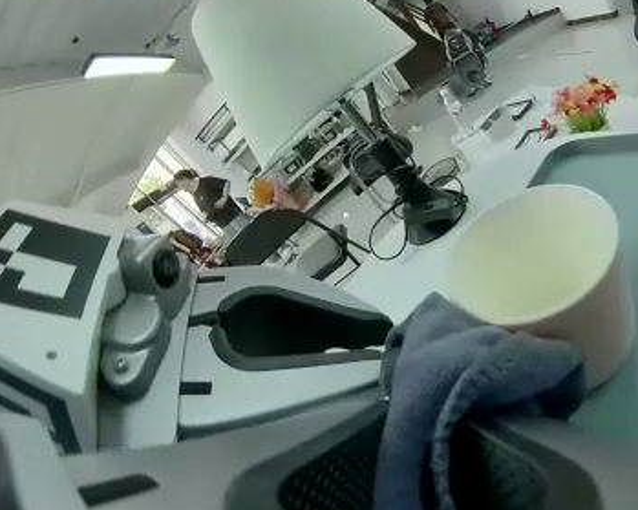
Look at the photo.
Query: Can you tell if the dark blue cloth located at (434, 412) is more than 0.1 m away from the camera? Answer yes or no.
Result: no
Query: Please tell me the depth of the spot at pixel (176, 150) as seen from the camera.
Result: 4.84 m
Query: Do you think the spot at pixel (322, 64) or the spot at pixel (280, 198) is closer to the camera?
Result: the spot at pixel (322, 64)
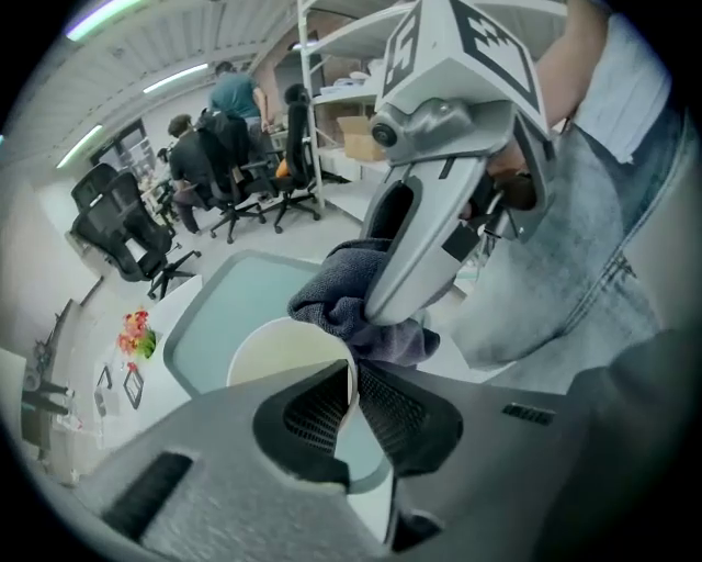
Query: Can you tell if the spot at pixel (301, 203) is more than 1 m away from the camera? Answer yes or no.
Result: yes
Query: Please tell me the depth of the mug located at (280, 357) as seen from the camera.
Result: 0.11 m
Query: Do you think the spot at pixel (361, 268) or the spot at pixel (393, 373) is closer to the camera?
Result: the spot at pixel (393, 373)
